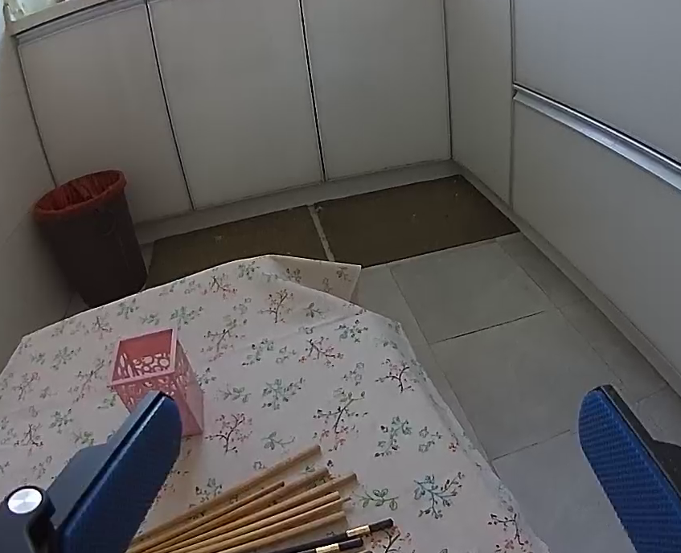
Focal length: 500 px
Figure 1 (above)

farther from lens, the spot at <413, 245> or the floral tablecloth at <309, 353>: spot at <413, 245>
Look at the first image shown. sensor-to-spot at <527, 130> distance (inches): 40
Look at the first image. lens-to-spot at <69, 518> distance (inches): 3
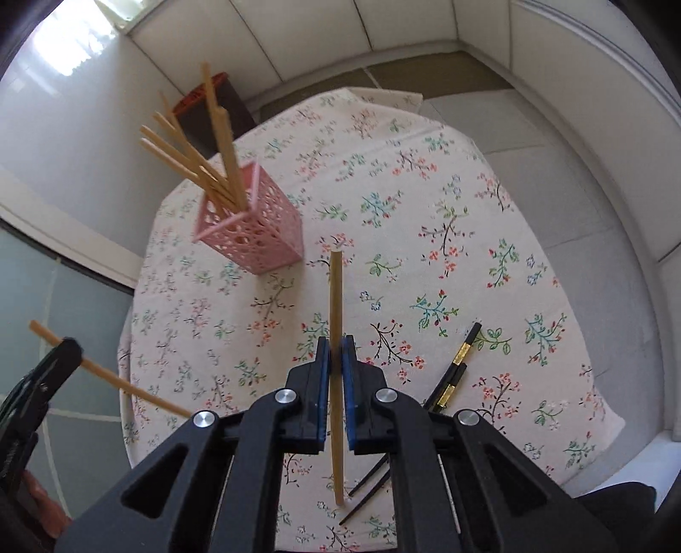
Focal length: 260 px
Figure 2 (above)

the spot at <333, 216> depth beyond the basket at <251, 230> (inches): 3
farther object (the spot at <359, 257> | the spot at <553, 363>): spot at <359, 257>
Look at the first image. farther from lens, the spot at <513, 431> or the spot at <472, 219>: spot at <472, 219>
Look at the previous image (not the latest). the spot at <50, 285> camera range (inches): 46
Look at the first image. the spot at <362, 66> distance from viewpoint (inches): 51
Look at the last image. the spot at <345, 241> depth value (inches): 11
